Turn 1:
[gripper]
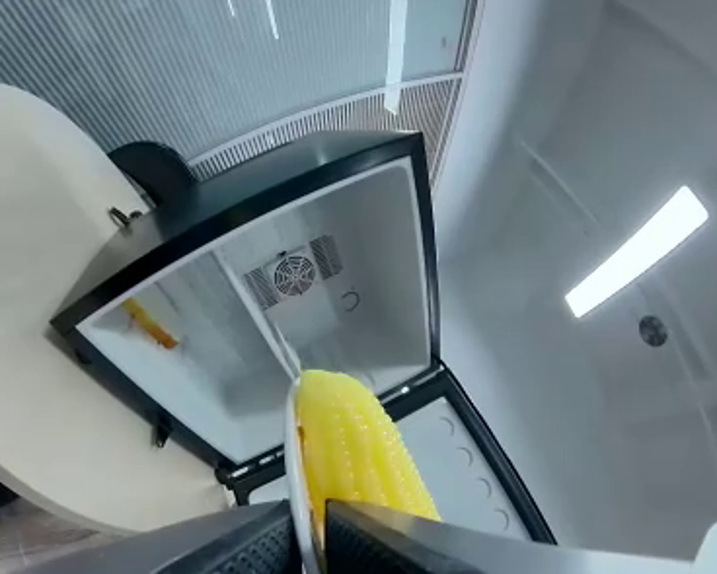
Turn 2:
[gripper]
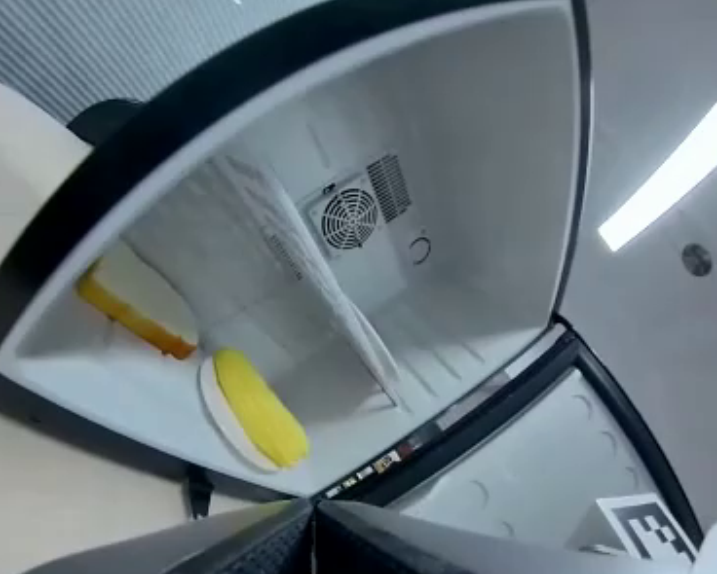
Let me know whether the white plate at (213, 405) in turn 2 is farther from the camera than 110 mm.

yes

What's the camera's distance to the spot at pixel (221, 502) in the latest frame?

Looking through the camera, the spot at pixel (221, 502) in the latest frame is about 224 mm away.

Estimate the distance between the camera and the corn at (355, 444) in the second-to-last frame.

The estimated depth of the corn at (355, 444) in the second-to-last frame from the camera is 106 mm.

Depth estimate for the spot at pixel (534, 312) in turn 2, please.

Looking through the camera, the spot at pixel (534, 312) in turn 2 is about 374 mm away.

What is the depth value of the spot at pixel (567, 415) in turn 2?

The spot at pixel (567, 415) in turn 2 sits 309 mm from the camera.

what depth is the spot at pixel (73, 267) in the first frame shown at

The range from the camera to the spot at pixel (73, 267) in the first frame shown is 316 mm.

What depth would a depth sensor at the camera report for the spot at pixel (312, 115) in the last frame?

From where the picture was taken, the spot at pixel (312, 115) in the last frame is about 299 mm away.

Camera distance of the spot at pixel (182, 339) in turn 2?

The depth at the spot at pixel (182, 339) in turn 2 is 241 mm.

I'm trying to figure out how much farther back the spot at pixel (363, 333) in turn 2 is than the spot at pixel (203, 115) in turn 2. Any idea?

The difference in camera distance, the spot at pixel (363, 333) in turn 2 minus the spot at pixel (203, 115) in turn 2, is 159 mm.

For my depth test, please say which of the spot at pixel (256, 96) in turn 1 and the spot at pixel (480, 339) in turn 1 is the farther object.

Between the spot at pixel (480, 339) in turn 1 and the spot at pixel (256, 96) in turn 1, the one that lies farther from the camera is the spot at pixel (480, 339) in turn 1.

